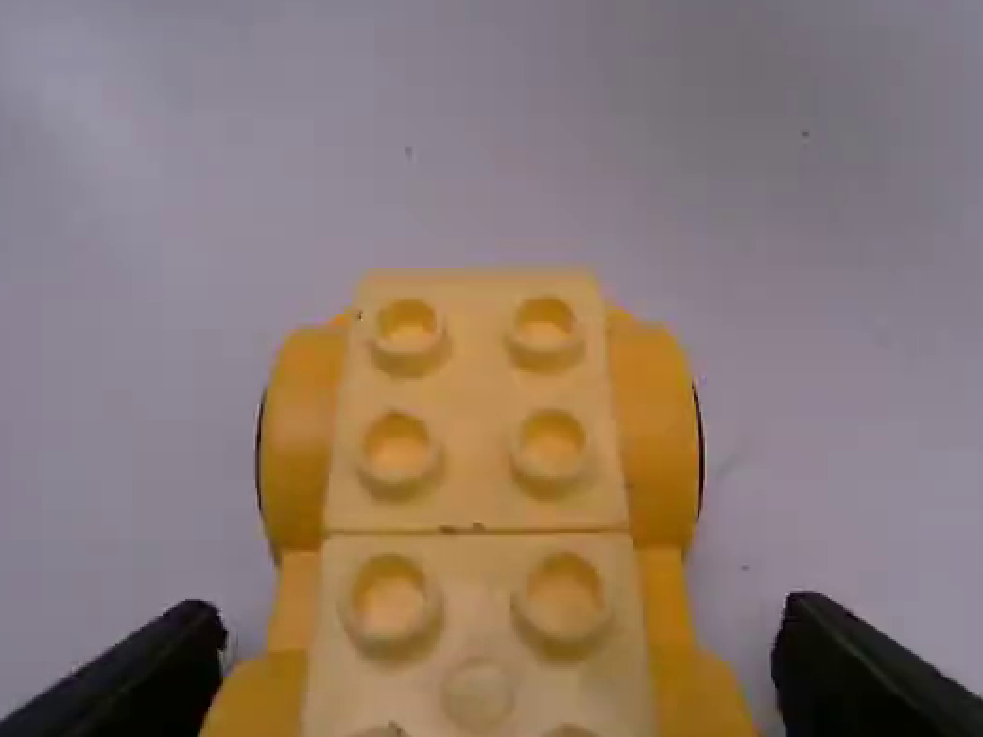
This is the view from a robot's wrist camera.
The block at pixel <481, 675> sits 2.9 cm from the gripper's fingertips.
